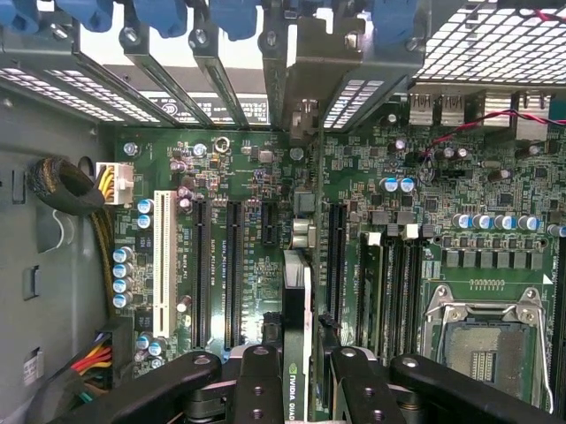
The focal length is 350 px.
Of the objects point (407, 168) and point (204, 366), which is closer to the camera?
point (204, 366)

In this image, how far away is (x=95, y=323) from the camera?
204 mm

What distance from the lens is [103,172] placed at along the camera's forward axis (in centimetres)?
18.5

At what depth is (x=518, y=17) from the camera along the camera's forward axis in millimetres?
106

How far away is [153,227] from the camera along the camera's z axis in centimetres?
20.9

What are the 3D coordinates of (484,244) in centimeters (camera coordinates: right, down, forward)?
(12.4, 1.7, 21.2)

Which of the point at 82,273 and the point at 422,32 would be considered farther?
the point at 82,273

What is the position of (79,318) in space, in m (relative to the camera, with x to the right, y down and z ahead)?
(-0.111, 0.056, 0.189)

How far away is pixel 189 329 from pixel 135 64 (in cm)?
15.6

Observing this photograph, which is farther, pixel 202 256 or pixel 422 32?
pixel 202 256

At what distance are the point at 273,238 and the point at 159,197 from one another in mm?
71

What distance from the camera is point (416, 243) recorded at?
0.205 m

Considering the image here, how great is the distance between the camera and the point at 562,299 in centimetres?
21.2

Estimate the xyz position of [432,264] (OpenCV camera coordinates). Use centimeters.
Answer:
(9.3, 3.0, 21.3)

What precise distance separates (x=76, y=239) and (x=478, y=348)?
9.65 inches

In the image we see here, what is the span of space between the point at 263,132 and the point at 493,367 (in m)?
0.204

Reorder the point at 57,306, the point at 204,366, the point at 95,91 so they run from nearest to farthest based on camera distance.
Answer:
the point at 204,366, the point at 95,91, the point at 57,306

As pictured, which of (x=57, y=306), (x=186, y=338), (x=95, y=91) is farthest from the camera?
(x=186, y=338)

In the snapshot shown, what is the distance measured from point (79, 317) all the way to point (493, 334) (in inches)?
9.65

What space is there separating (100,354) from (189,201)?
96 mm

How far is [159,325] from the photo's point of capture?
0.666 feet

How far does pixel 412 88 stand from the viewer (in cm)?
18.0

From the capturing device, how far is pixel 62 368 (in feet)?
0.555
